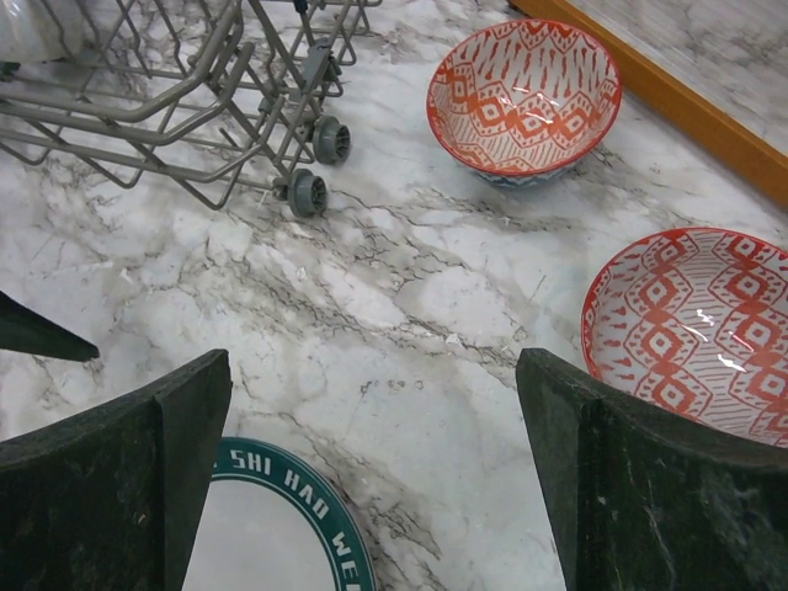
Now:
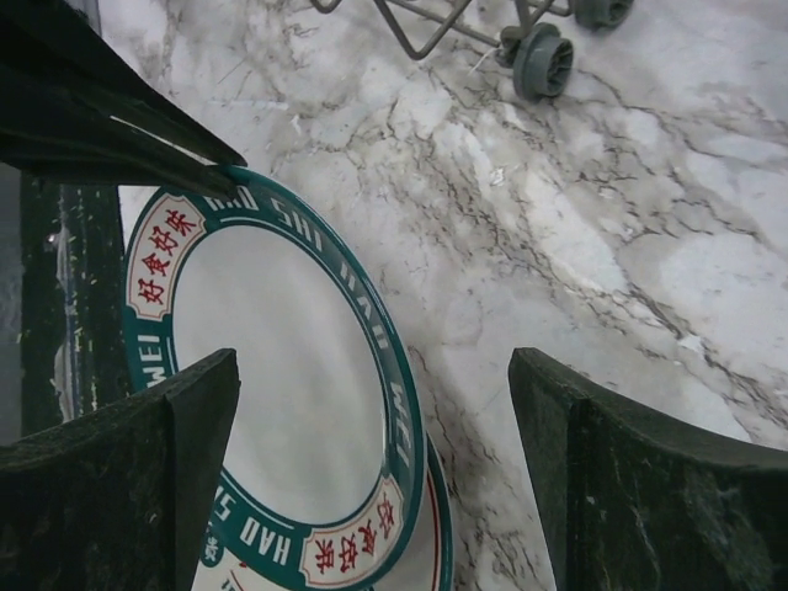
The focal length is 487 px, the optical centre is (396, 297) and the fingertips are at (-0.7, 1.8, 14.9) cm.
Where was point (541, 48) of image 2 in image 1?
[302, 185]
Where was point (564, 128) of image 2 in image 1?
[335, 230]
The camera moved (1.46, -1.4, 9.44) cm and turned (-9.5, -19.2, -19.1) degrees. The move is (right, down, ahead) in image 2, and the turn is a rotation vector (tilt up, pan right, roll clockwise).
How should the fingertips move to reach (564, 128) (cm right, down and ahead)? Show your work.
Match in image 1: (335, 230)
Lens distortion: small
Corrected for the turn = (335, 230) rotated by (9.5, 19.2, 19.1) degrees = (540, 154)
Shift in y = 154 - 128 = 26 px
Pixels from centre = 154 - 297 = -143 px
Depth = (focal length * move down - pixels from centre * move ahead) / shift = (487 * (-1.4) - (-143) * 9.44) / 26 = (-681.8 - (-1349.92)) / 26 = 668.12 / 26 = 25.7 cm
Right of the camera ~ 9.0 cm
Down from the camera ~ -9.0 cm
Offset = (right, down, depth) - fingertips = (9.0, -9.0, 25.7) - (-0.7, 1.8, 14.9) = (9.7, -10.8, 10.8) cm
If I closed now, would that point be between the fingertips? no
